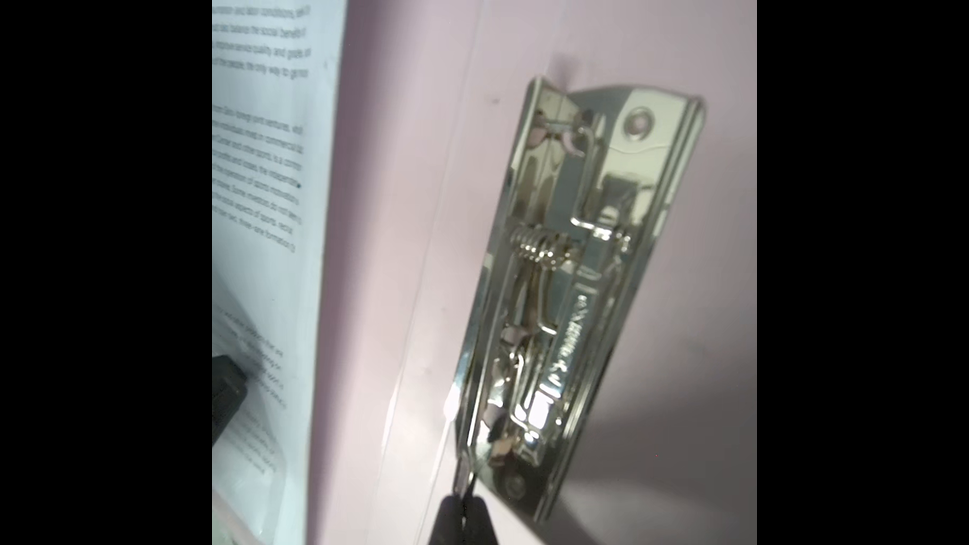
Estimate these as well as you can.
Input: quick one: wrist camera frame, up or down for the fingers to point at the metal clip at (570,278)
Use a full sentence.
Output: The gripper, to aim squarely at the metal clip at (570,278), must move in the image up.
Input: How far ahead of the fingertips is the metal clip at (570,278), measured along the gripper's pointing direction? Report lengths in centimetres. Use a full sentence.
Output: To be level with the metal clip at (570,278), the gripper must still advance 1.3 centimetres.
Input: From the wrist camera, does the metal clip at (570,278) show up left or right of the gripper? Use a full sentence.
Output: For alignment with the metal clip at (570,278), the direction of travel is right.
